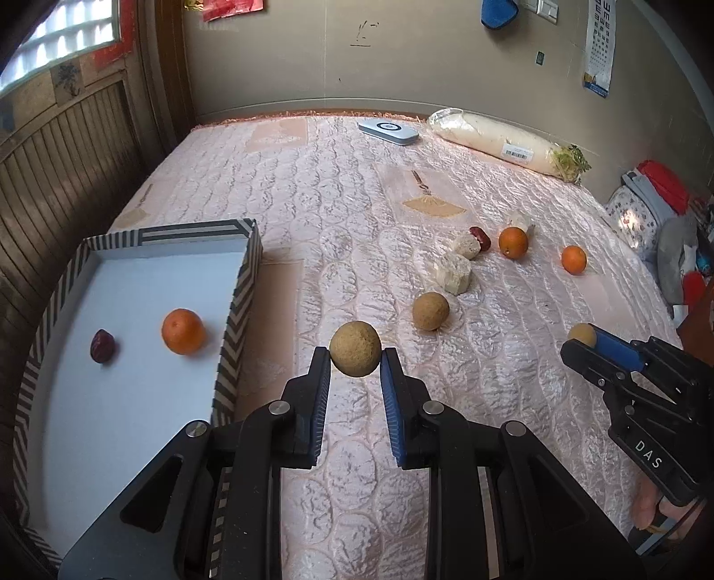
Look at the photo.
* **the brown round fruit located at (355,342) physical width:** 0.9 inches.
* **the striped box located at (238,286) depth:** 6.5 inches.
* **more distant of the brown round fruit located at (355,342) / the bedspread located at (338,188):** The bedspread.
